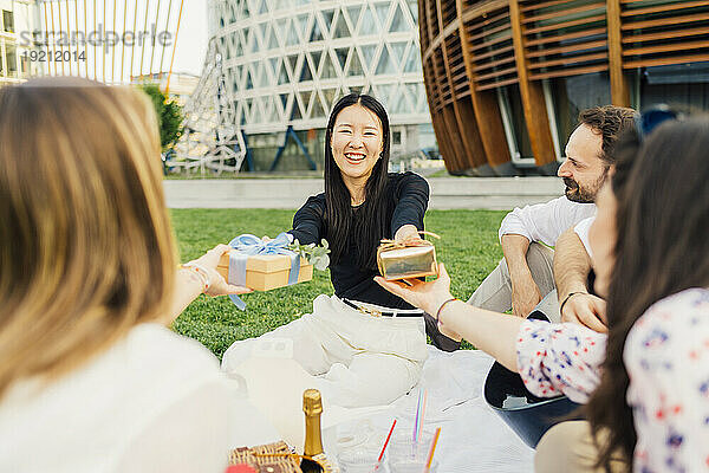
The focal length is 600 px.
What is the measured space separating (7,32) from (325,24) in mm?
33682

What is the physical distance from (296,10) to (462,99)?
21.0 metres

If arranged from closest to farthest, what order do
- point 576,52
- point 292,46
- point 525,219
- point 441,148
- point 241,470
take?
point 241,470
point 525,219
point 576,52
point 441,148
point 292,46

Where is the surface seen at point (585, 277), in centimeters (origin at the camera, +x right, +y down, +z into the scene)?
(104, 18, 270)

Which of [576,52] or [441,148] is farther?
[441,148]

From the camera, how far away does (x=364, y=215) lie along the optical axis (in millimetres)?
3146

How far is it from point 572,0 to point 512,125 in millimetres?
4079

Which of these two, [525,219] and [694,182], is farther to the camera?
[525,219]

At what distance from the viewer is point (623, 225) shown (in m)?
1.12

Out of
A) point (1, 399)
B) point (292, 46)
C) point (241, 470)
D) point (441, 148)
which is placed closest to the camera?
point (1, 399)

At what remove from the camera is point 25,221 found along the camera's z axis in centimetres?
97

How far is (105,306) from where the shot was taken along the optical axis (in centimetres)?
102

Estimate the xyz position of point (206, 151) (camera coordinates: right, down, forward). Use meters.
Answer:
(-7.73, -4.41, 31.39)

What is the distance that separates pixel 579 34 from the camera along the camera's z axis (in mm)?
13172

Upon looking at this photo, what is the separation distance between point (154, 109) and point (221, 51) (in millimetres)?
41751

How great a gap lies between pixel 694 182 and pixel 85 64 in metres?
2.83

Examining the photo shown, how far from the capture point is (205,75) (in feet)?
114

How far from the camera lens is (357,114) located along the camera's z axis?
312cm

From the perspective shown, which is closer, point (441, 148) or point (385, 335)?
point (385, 335)

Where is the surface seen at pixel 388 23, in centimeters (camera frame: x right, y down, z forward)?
(186, -1179, 3328)

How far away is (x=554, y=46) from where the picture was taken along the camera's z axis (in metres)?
14.3

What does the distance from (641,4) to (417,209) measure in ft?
39.9

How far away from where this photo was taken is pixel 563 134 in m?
15.8
